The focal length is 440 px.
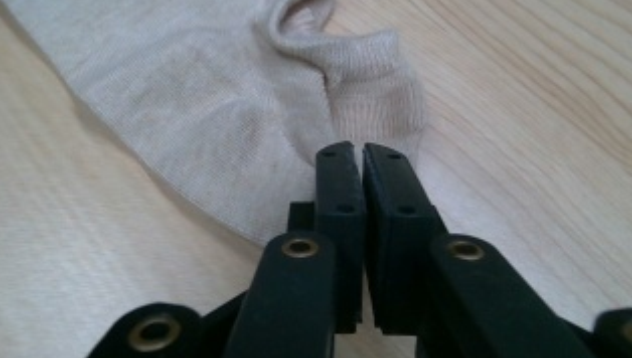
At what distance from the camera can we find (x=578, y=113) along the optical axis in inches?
5.14

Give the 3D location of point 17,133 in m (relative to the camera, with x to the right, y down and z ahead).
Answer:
(-0.084, -0.013, 0.123)

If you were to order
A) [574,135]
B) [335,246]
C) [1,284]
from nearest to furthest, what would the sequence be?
[335,246] < [1,284] < [574,135]

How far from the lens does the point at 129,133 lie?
4.73 inches

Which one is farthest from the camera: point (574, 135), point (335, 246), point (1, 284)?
point (574, 135)

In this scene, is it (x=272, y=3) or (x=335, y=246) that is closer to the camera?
(x=335, y=246)

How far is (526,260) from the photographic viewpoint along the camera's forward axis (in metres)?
0.112

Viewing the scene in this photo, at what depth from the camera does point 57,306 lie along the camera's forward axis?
10.5 cm

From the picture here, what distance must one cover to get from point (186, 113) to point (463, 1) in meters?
0.104

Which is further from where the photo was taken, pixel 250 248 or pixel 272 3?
pixel 272 3

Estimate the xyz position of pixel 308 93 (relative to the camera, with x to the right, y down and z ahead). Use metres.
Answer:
(-0.002, -0.021, 0.107)

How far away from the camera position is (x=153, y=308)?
0.063 m

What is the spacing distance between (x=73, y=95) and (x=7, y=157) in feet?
0.080

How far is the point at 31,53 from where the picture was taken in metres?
0.134

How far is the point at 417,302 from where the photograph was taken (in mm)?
79

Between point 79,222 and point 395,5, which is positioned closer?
point 79,222

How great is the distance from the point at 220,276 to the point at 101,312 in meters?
0.028

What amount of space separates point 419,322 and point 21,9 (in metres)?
0.149

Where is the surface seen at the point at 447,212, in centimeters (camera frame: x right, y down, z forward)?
(3.5, 0.9, 11.7)

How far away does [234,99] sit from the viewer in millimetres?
107

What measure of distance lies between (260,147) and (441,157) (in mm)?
54

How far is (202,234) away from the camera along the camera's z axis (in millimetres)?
111

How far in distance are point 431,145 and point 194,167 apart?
0.218 ft
